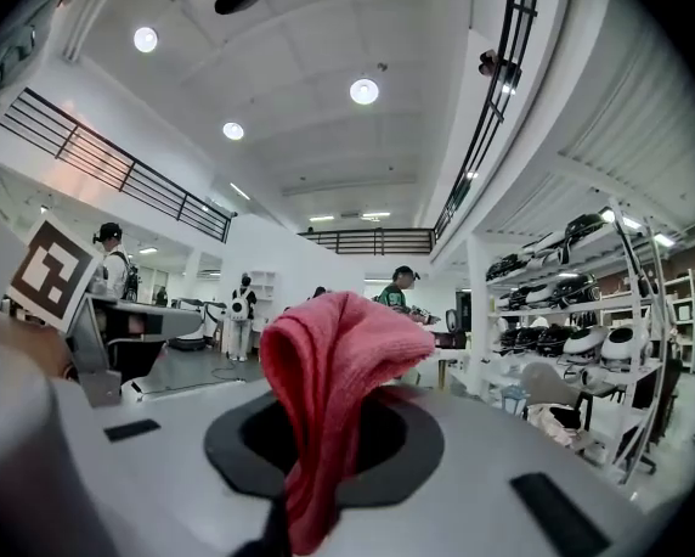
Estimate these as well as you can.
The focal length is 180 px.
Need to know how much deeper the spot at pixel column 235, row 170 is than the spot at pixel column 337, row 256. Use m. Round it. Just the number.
0.7
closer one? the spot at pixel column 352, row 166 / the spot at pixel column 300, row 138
spot at pixel column 300, row 138
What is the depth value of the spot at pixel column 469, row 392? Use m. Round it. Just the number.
2.2
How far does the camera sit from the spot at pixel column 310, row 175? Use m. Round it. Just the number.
6.2
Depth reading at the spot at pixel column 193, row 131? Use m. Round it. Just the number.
3.1
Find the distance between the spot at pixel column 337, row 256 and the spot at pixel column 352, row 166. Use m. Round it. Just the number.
3.8
